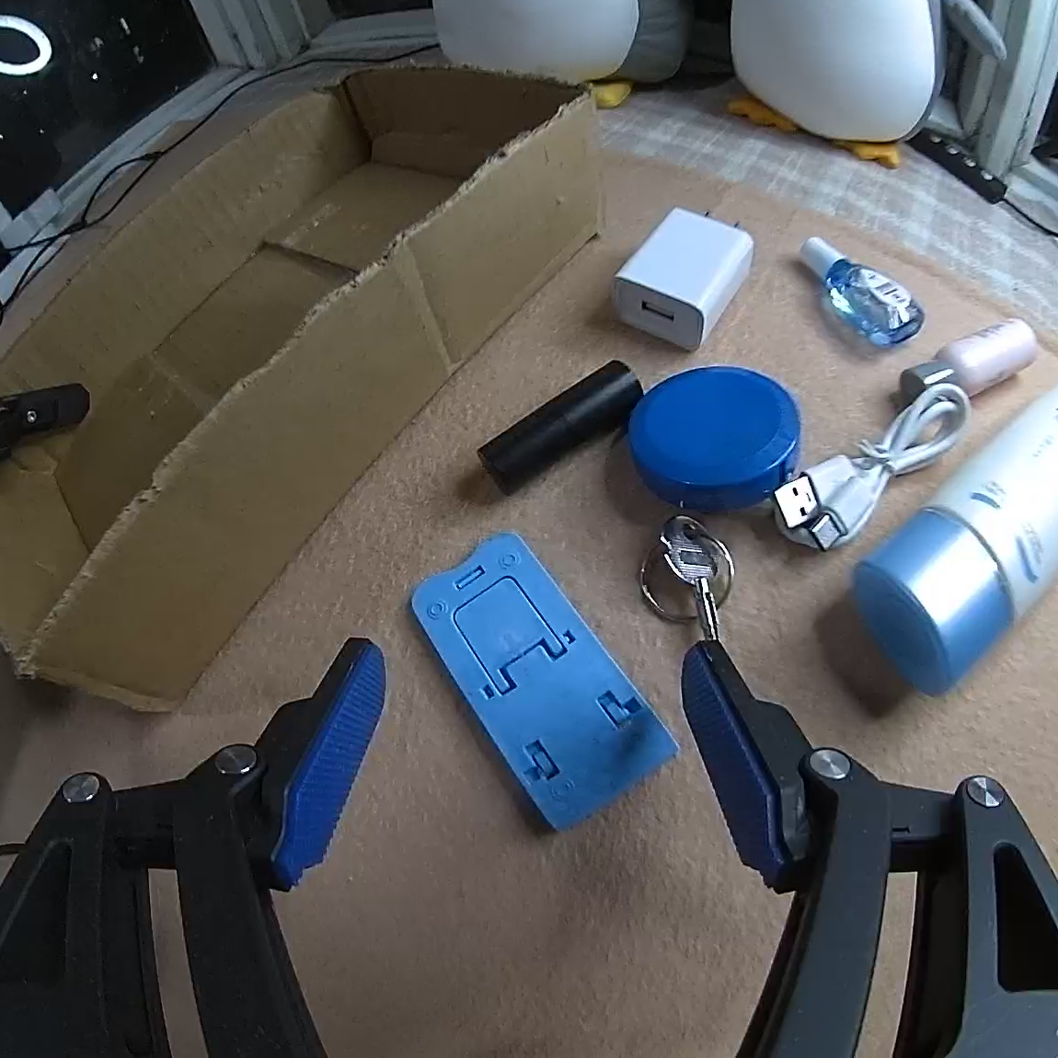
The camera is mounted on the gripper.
How wide is the blue stand, for grasping purposes? Report lengths in centimeters. Tell me briefly. Answer: About 3.7 centimetres.
Compute the depth of the smooth key in camera coordinates. Report lengths in centimeters. Answer in a sentence. Answer: The depth is 14.5 centimetres.
i need the depth for the blue stand
Report lengths in centimeters. Tell me briefly. Answer: Depth: 13.9 centimetres.
